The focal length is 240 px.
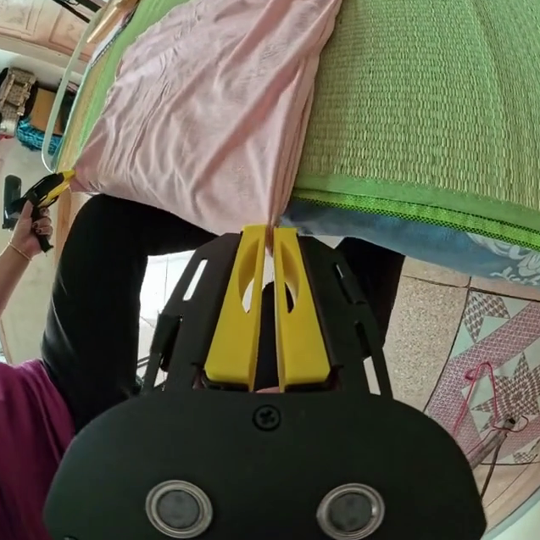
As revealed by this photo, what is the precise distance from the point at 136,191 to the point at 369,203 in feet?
1.38

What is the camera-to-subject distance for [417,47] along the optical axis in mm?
149

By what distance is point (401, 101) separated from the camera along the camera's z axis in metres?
0.17

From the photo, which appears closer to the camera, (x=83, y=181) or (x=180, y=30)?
(x=180, y=30)

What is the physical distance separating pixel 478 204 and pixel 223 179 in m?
0.27

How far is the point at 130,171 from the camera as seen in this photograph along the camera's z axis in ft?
1.31

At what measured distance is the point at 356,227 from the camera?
244 mm

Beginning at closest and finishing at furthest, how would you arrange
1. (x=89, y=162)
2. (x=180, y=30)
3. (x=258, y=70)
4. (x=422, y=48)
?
(x=422, y=48), (x=258, y=70), (x=180, y=30), (x=89, y=162)

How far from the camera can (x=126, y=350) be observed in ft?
1.74

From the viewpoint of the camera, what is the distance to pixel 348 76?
19.8cm

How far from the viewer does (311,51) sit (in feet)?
0.67

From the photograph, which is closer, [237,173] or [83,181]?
[237,173]

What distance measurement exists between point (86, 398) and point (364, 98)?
0.71 m

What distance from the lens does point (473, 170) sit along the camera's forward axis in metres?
0.15

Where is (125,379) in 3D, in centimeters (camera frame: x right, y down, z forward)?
(-35.4, 28.2, 50.0)

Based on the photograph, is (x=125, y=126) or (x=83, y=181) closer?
(x=125, y=126)

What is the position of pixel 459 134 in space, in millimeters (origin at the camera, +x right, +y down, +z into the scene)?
(173, -115, 150)

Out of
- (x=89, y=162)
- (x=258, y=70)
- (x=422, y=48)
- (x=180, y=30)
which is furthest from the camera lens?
(x=89, y=162)

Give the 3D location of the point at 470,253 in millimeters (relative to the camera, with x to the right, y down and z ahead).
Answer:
(202, -9, 190)

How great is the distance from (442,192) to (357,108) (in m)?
0.12

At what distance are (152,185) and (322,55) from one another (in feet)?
1.08

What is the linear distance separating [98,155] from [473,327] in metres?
1.33

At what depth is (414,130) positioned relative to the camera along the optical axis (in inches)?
6.81
